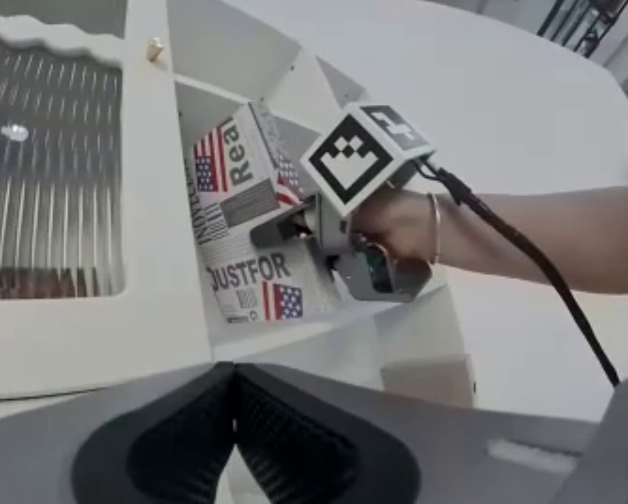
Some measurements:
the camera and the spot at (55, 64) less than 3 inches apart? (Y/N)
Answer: N.
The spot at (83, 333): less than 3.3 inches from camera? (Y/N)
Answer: N.
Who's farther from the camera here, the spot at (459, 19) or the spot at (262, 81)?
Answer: Farther: the spot at (459, 19)
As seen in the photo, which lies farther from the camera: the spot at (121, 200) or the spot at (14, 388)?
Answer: The spot at (121, 200), it's more distant.
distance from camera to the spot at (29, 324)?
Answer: It's about 4.4 inches away.
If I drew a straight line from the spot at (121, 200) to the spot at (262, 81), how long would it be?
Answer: It comes to 25.3 inches.
